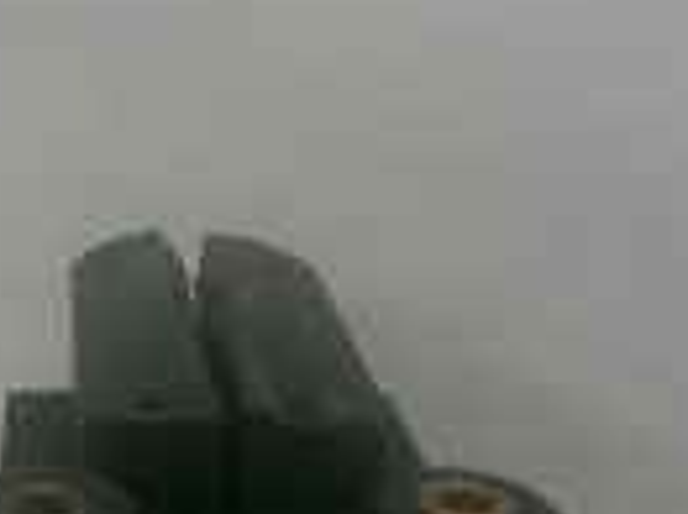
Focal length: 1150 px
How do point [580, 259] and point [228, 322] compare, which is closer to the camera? The closer one is point [228, 322].
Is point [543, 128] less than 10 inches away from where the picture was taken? yes
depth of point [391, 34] Somewhere near 7 inches.
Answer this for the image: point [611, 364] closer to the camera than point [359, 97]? yes
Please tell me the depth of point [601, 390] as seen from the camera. Depth: 6 inches.
